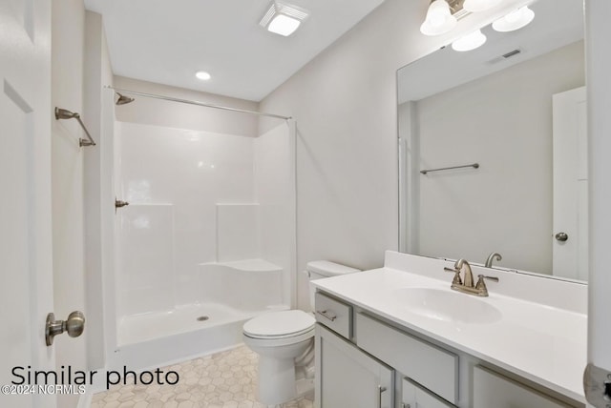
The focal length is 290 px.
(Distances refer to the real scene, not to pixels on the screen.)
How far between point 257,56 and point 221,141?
3.78 ft

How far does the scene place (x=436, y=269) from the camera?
1374 millimetres

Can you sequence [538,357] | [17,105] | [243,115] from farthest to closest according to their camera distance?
[243,115] → [538,357] → [17,105]

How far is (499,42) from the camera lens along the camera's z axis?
118 centimetres

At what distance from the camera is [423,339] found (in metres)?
0.88

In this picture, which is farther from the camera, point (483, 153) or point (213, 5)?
point (213, 5)

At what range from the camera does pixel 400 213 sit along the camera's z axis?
5.23 ft

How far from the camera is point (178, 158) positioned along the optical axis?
297 cm

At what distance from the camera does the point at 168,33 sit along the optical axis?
2014mm

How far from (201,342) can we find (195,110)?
226 centimetres

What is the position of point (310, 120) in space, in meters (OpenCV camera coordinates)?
(0.04, -0.69, 2.38)

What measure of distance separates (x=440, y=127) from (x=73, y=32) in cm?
195

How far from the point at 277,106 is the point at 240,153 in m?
0.73

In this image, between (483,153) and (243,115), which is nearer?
(483,153)

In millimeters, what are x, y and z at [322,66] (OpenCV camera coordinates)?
(129, -1061, 2217)

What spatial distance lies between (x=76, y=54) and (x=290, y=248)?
6.46 feet

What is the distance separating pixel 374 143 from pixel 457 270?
88 centimetres

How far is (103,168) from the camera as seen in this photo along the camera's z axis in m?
1.91

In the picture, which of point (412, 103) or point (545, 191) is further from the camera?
point (412, 103)

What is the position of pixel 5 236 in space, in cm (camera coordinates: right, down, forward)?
(-48, 5, 46)

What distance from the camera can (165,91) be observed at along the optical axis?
289 cm

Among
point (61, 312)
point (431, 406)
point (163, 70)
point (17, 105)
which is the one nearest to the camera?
point (17, 105)

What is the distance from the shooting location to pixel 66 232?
4.50 ft
